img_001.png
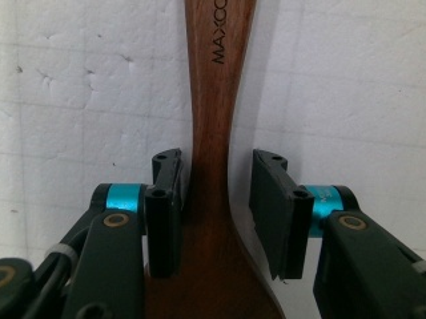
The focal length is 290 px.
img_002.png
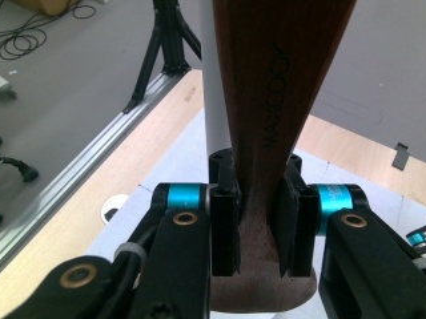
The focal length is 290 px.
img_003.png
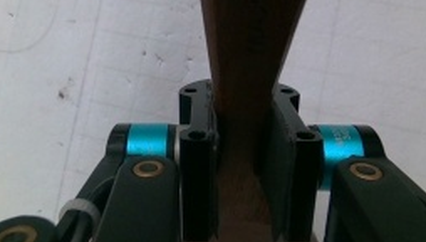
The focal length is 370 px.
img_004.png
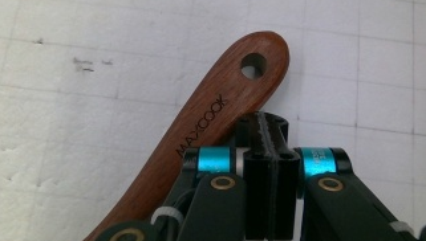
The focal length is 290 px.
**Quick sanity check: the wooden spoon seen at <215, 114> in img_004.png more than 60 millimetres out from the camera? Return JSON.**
{"result": true}

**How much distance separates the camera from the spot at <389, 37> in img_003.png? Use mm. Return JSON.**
{"result_mm": 179}

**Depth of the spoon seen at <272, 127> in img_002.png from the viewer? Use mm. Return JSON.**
{"result_mm": 69}

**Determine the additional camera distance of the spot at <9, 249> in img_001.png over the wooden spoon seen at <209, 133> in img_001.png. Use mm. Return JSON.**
{"result_mm": 26}

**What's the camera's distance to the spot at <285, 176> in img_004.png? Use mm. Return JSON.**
{"result_mm": 72}

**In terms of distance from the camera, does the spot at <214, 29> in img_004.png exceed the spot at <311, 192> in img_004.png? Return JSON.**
{"result": true}

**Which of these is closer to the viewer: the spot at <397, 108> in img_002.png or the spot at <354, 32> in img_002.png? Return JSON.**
{"result": "spot at <397, 108> in img_002.png"}

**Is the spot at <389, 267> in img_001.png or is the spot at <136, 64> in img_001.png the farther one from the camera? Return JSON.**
{"result": "spot at <136, 64> in img_001.png"}

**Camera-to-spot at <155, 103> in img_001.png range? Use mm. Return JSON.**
{"result_mm": 101}

